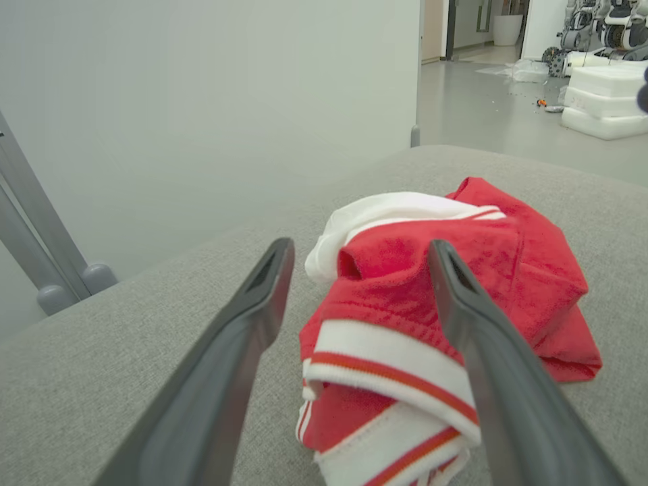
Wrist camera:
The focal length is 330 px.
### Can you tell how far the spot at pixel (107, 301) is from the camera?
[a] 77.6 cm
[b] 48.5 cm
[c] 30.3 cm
[c] 30.3 cm

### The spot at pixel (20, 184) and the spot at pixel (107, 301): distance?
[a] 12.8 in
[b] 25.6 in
[a] 12.8 in

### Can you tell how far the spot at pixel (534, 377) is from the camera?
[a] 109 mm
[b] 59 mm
[b] 59 mm

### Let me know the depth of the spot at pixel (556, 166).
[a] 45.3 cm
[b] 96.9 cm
[a] 45.3 cm

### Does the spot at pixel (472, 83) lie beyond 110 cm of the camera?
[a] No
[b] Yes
[b] Yes

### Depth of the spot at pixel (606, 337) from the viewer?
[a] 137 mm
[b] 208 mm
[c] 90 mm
[b] 208 mm

